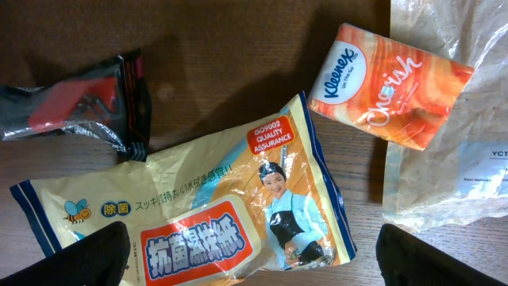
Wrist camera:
the orange tissue pack @ [390, 83] left/right of gripper:
Right
fingertips to the black-and-red pouch @ [79, 107]:
Left: 12 cm, up: 2 cm, forward: 10 cm
remaining gripper advance to the orange tissue pack @ [390, 83]:
8 cm
required vertical TCP shift to the orange tissue pack @ [390, 83], wrist frame:
Up: 4 cm
